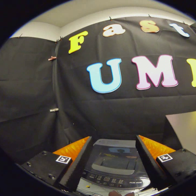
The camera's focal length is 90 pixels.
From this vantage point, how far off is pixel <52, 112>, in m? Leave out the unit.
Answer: 0.945
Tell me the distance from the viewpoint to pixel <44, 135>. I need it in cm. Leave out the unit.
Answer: 81.0
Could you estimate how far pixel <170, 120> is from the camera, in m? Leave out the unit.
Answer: 0.234
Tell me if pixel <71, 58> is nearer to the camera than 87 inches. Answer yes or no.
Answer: Yes.
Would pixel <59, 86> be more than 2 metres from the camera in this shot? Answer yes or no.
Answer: No.
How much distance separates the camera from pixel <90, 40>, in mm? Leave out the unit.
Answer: 768
